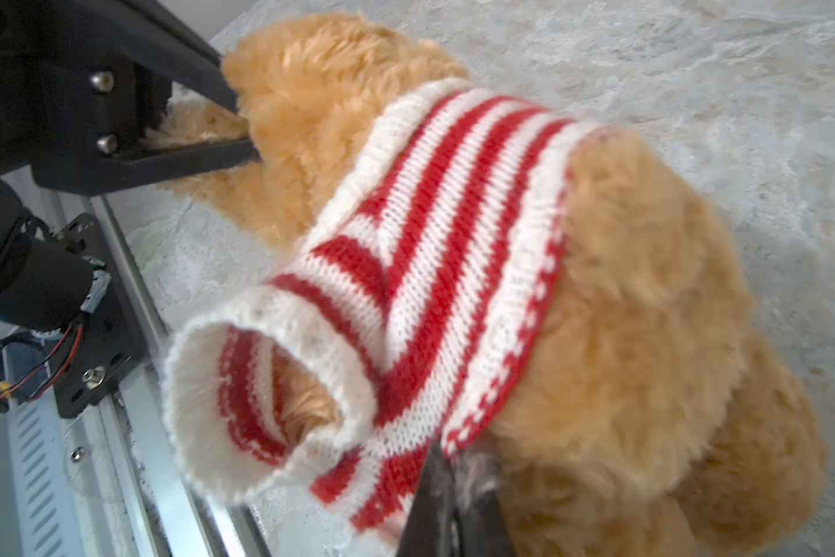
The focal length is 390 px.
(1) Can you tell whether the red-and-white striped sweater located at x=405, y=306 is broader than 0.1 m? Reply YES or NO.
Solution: NO
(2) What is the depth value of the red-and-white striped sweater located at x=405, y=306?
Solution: 86 mm
